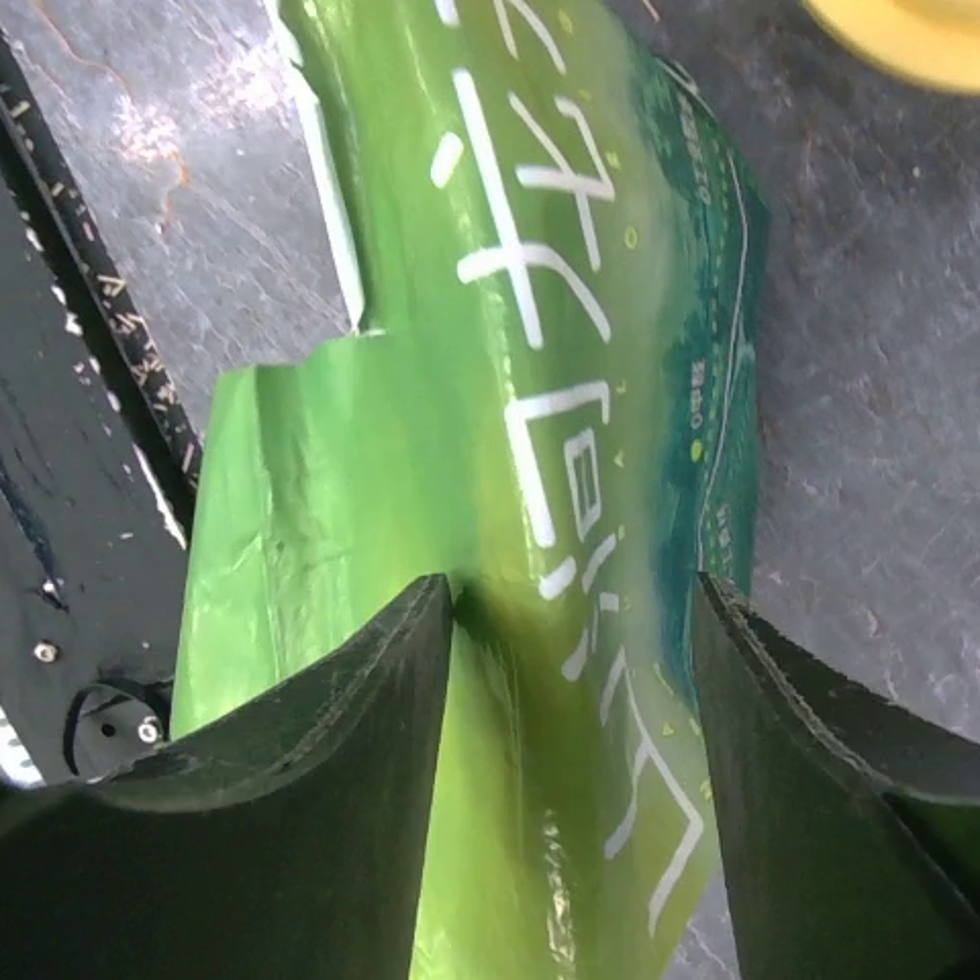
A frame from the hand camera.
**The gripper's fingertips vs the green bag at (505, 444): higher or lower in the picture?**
lower

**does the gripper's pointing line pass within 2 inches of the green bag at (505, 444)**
yep

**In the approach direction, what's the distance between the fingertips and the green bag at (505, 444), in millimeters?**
8

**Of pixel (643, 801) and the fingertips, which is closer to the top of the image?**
the fingertips

